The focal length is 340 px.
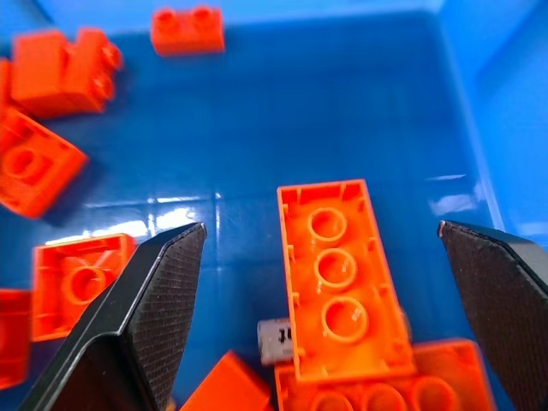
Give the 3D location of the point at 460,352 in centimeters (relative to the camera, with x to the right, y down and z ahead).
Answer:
(6.0, 4.6, 10.5)

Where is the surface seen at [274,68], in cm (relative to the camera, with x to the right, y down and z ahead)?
(0.2, -6.8, 16.7)

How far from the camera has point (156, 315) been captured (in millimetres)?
69

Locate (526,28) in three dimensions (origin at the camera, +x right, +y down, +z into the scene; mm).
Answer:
(96, -66, 125)

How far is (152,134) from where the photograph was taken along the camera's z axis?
6.23 inches

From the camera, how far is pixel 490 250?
78mm

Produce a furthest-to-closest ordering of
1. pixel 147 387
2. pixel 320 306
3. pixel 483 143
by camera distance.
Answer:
pixel 483 143 > pixel 320 306 > pixel 147 387

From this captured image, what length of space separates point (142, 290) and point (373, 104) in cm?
13.3

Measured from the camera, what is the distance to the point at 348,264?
0.362ft

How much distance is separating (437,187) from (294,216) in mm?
65

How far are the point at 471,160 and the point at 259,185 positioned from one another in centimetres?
9.3

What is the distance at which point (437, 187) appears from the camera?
0.142 meters

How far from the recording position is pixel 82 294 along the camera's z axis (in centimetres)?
12.5

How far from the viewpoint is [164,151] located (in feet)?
0.509

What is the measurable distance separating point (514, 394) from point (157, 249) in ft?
0.270

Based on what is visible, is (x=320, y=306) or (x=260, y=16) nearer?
(x=320, y=306)

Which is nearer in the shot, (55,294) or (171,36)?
(55,294)

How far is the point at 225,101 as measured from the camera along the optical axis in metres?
0.162

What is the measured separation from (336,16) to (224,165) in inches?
3.89

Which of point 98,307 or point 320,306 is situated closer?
point 98,307

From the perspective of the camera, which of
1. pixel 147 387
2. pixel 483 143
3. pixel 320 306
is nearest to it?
pixel 147 387

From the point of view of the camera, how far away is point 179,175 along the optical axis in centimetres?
15.1

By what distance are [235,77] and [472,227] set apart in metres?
0.125
